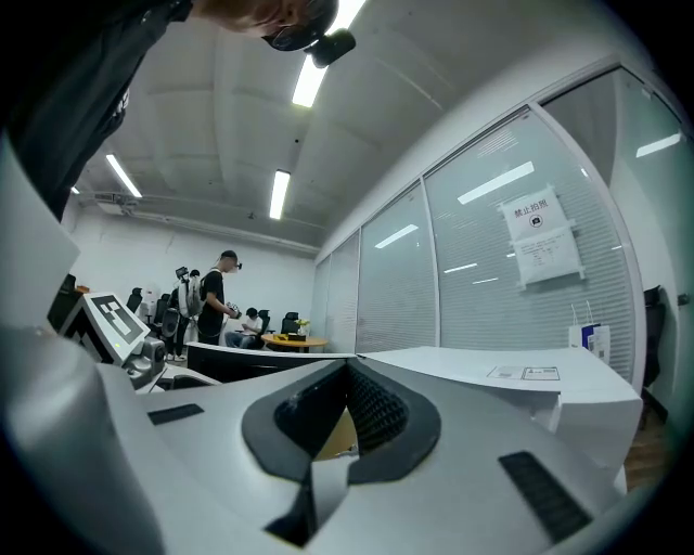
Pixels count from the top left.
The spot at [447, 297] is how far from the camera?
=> It's about 93.7 centimetres away.
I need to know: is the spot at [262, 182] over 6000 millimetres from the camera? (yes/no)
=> No
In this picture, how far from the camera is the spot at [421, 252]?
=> It's about 118.7 centimetres away.
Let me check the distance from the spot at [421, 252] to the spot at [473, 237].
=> That's roughly 40.6 centimetres.
